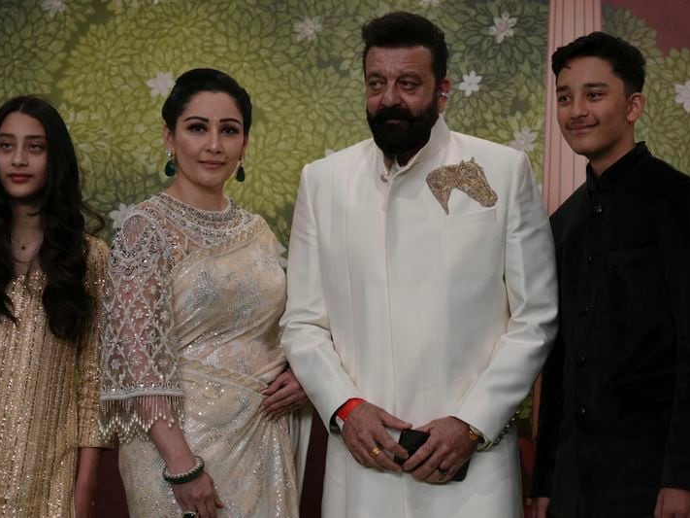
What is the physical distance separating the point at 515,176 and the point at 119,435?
1247 millimetres

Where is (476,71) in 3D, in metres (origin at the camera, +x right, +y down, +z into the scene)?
(0.52, -0.74, 3.89)

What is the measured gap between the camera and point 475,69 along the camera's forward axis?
3.89m

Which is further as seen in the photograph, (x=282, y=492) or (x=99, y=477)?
(x=99, y=477)

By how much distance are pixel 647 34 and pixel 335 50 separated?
124cm

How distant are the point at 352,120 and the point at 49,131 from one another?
4.61ft

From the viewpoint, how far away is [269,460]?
2.71 m

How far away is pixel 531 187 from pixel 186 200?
96 cm

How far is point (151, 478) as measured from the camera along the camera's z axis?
2.55 meters

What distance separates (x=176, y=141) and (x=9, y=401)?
2.81 feet

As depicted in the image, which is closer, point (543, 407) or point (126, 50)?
point (543, 407)

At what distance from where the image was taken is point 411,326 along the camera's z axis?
99.6 inches

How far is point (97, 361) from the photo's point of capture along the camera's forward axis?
9.26 ft

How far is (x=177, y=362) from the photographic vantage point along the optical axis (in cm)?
258

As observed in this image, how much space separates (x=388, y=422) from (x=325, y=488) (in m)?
0.34

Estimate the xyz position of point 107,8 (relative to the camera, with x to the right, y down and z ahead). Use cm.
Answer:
(-95, -101, 395)

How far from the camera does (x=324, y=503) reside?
105 inches

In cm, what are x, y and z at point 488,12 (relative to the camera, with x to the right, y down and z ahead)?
(57, -98, 390)

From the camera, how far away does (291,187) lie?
3.90m

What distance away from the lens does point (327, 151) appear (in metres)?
3.92

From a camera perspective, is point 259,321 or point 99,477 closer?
point 259,321
